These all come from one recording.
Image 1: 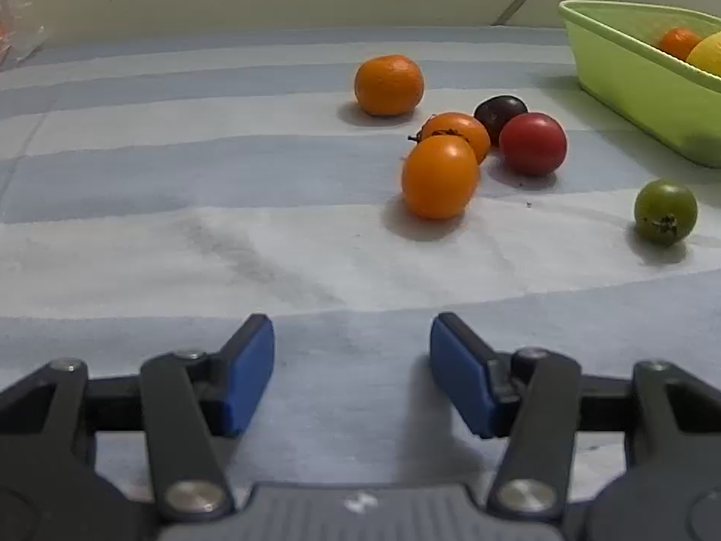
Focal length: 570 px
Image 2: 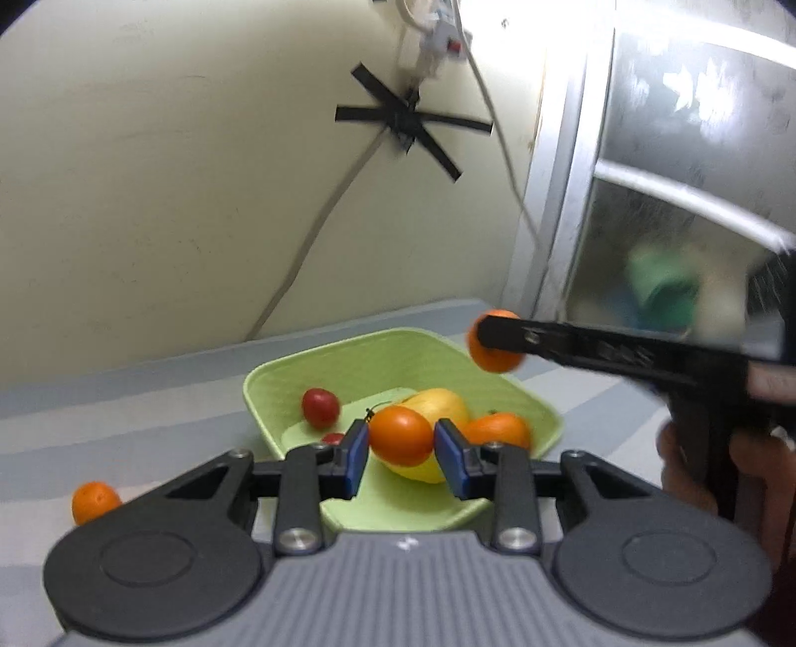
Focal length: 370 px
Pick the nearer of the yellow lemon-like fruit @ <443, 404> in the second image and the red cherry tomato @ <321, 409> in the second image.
the yellow lemon-like fruit

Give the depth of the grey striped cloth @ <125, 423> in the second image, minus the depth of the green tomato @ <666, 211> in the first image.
0.039 meters

